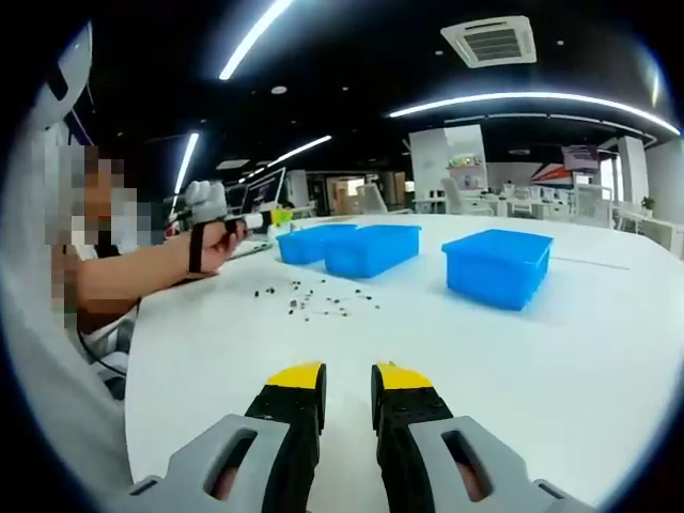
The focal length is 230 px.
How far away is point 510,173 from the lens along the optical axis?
3885 millimetres

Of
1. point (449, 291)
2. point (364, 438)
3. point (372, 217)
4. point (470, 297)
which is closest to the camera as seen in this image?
point (364, 438)

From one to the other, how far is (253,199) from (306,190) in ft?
13.415

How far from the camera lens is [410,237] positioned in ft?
1.336

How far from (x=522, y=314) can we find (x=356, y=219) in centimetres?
104.3

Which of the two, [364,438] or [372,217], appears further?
[372,217]

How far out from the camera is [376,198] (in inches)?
91.90

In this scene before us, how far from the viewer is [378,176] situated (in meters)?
4.811

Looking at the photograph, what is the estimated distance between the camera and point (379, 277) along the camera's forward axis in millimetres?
338

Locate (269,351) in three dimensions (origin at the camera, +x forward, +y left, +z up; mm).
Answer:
(186, 73, -86)

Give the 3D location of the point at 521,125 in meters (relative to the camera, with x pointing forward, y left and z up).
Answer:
(3.312, -3.902, 3.006)

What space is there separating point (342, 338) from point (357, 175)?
494.0 centimetres

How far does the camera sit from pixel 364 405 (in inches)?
4.76

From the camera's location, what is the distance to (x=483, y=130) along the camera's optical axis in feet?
12.797

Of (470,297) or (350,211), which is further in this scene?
(350,211)

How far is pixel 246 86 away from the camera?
2.193m

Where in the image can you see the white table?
[534,363]

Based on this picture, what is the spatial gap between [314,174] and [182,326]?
481.4cm
